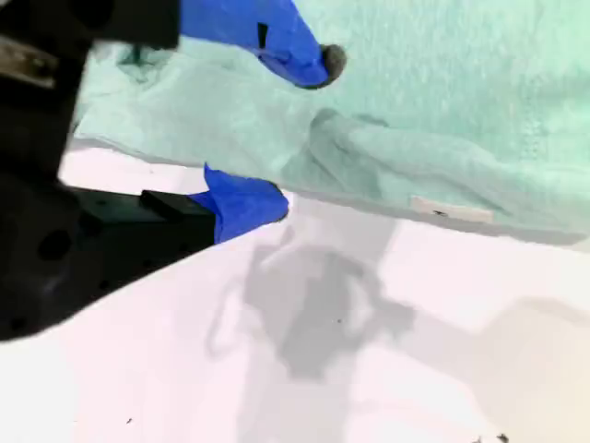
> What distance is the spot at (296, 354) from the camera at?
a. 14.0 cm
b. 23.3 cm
a. 14.0 cm
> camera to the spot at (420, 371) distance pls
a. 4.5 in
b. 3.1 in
a. 4.5 in
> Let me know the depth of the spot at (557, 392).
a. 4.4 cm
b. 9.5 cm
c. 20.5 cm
b. 9.5 cm
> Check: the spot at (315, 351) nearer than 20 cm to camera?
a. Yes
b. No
a. Yes
